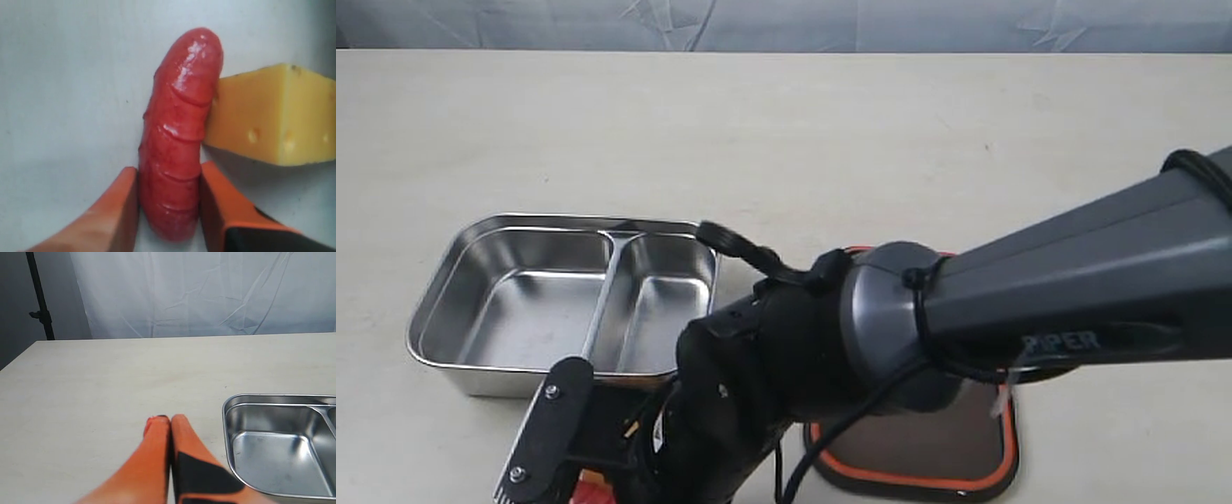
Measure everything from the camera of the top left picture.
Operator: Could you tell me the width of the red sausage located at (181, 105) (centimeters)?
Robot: 2.6 cm
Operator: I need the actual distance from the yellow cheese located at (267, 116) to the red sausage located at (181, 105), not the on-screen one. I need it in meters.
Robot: 0.032 m
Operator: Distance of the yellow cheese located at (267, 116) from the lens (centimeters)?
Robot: 9.1 cm
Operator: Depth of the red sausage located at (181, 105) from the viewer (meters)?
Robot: 0.103 m
